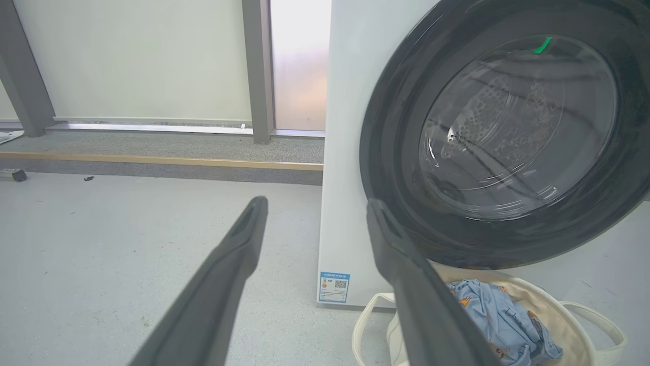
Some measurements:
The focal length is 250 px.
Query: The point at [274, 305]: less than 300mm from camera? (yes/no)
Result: no
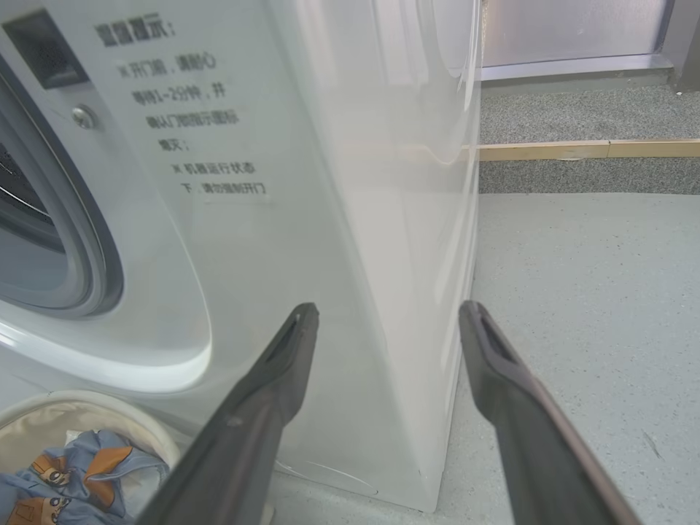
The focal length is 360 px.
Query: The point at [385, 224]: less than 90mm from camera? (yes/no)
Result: no
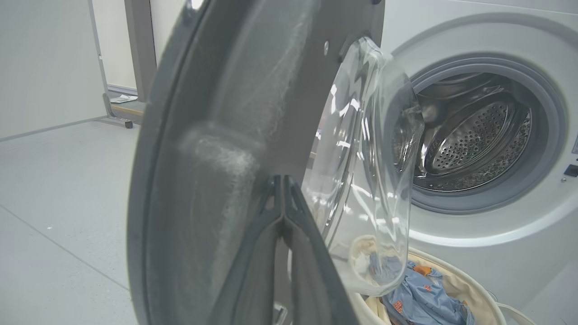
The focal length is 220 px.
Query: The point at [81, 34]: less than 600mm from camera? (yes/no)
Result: no
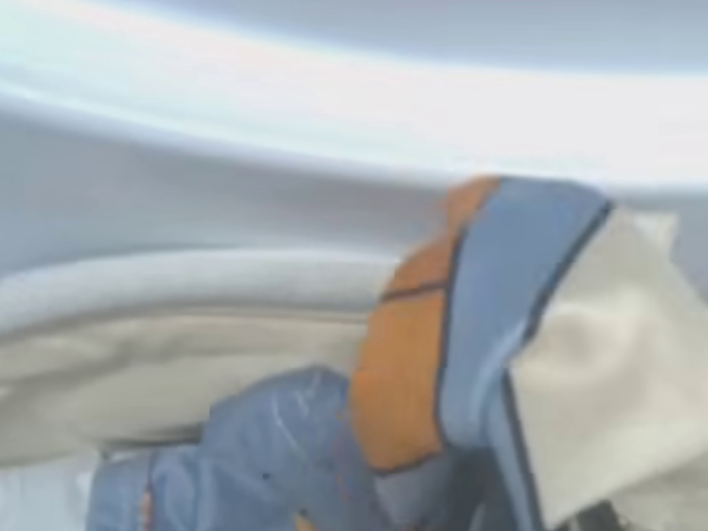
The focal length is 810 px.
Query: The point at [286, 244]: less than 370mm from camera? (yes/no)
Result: yes
